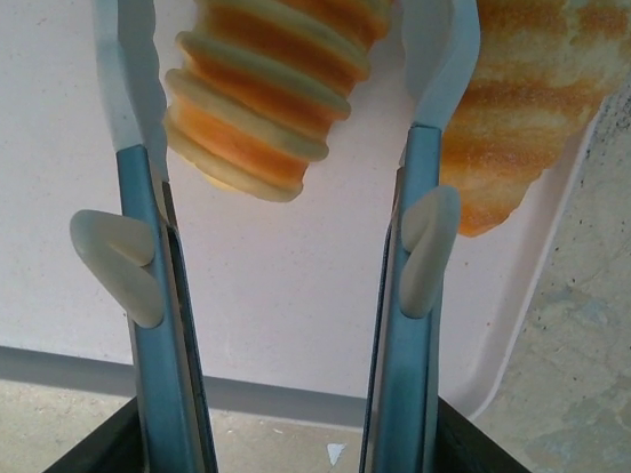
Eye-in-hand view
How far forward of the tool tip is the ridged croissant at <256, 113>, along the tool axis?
71 millimeters
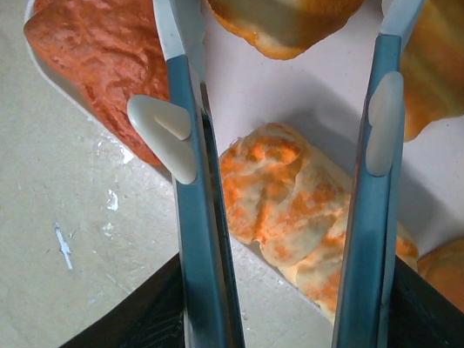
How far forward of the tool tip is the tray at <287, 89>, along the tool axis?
112 millimeters
